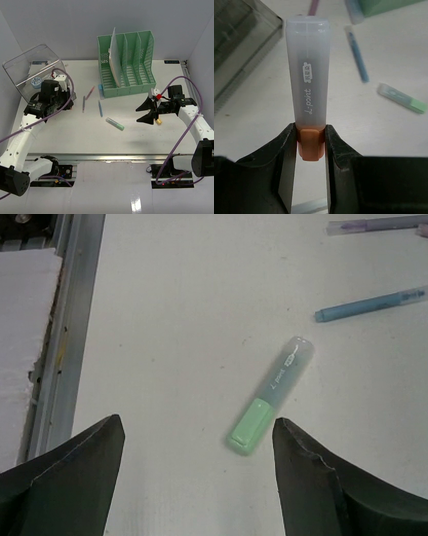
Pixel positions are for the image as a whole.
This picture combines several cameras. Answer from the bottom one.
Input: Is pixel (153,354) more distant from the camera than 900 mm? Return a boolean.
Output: false
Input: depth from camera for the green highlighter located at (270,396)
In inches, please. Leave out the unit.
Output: 13.3
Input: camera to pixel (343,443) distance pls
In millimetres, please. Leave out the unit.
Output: 324
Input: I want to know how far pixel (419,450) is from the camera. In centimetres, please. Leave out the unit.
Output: 31.6
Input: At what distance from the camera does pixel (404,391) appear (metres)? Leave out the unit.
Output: 0.341
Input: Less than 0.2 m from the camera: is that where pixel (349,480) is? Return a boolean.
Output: true
